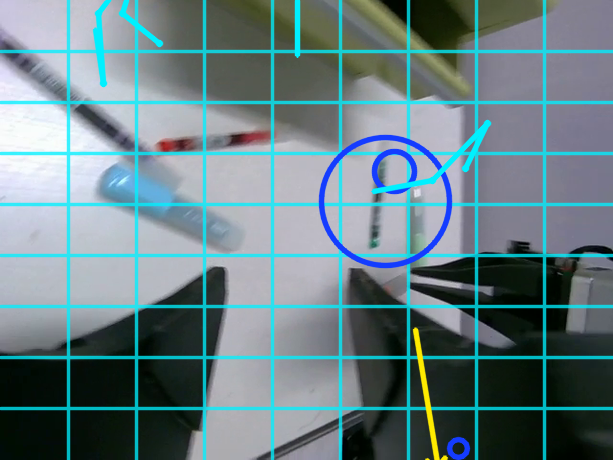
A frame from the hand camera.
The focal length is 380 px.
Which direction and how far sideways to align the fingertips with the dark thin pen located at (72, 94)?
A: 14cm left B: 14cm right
A

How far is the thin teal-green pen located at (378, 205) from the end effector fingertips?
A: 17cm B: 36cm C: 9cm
B

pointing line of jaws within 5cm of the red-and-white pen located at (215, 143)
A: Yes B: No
B

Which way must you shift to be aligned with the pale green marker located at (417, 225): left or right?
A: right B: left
A

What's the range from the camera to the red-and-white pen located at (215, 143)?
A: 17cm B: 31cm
B

